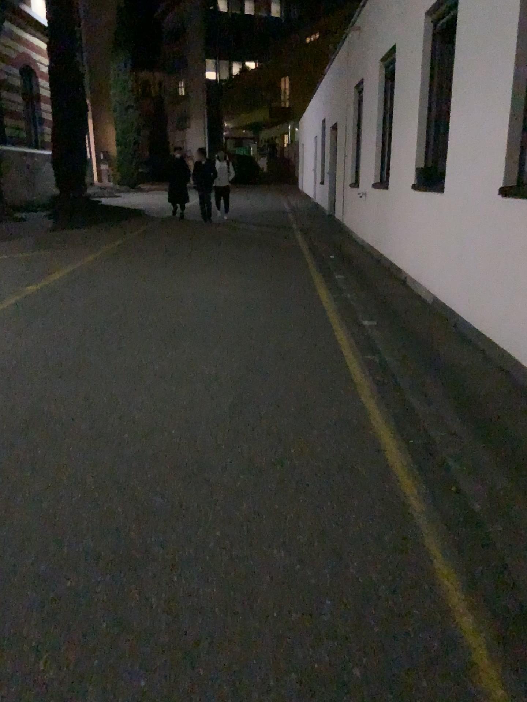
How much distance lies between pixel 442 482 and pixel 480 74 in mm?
2922

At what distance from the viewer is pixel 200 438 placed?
10.2ft

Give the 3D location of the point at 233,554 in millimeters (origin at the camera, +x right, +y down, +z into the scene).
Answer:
(-109, 792, 2197)

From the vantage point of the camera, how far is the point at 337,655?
1.75 metres

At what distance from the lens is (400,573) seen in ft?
6.91

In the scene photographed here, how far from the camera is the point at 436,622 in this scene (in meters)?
1.88

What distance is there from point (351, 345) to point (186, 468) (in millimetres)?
2177

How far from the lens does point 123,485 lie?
2.64m

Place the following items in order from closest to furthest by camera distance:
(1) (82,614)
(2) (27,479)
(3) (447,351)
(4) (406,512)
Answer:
(1) (82,614)
(4) (406,512)
(2) (27,479)
(3) (447,351)

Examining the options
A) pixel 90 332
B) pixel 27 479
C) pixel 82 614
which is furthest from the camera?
pixel 90 332

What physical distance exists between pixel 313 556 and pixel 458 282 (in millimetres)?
3160

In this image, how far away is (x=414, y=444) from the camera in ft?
10.1

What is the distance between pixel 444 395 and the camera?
3.61 m

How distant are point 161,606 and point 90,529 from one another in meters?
0.54

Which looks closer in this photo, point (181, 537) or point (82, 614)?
point (82, 614)

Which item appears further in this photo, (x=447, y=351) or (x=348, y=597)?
(x=447, y=351)

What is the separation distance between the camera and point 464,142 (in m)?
4.33

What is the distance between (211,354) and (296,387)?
2.85 ft

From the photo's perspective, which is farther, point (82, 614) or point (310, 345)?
point (310, 345)

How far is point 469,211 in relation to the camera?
4469 mm

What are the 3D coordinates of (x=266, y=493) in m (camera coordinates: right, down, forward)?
(0.02, 0.67, 2.61)

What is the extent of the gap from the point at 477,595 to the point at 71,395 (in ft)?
8.50

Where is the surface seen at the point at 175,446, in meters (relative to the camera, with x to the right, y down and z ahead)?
(-0.45, 0.54, 3.02)
